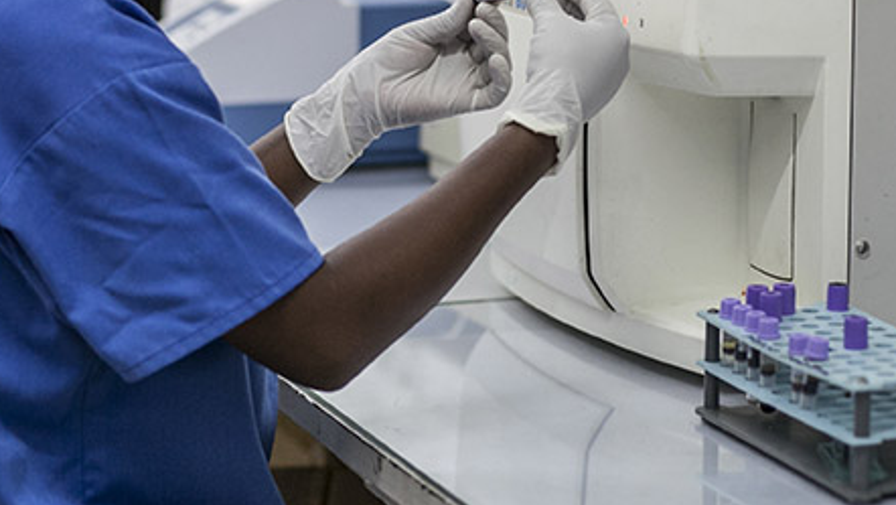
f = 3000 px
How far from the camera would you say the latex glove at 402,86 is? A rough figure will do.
~2.25 metres
